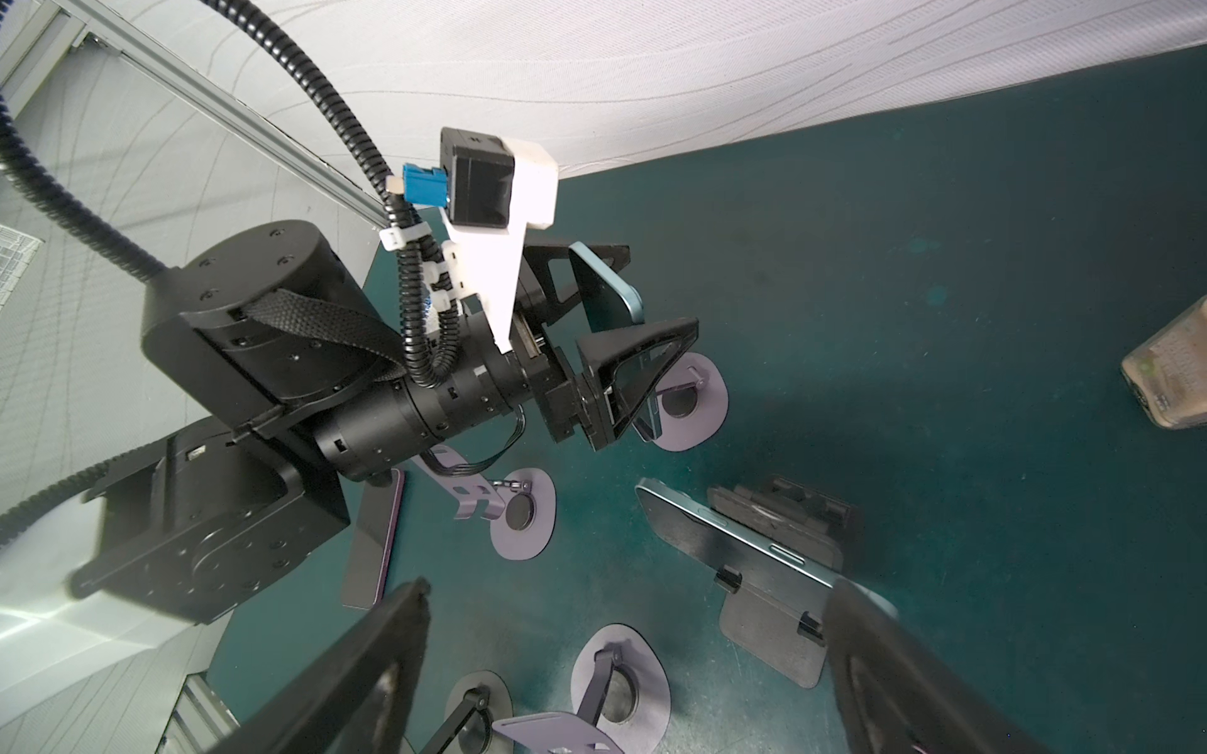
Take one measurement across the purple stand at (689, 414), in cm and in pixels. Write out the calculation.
Real size ≈ 8.5 cm
Opposite edges: (683, 450), (700, 353)
Size in pixels = √((700 − 683)² + (450 − 353)²) = 98 px
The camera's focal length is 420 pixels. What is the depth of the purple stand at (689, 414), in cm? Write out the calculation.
Distance = focal length × real size / size in pixels = 420 × 8.5 / 98 = 36.4 cm
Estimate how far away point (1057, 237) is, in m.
0.29
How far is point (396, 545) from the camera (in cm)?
50.2
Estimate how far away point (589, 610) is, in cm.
36.3
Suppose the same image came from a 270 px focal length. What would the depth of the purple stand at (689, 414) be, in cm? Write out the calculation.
Distance = focal length × real size / size in pixels = 270 × 8.5 / 98 = 23.4 cm
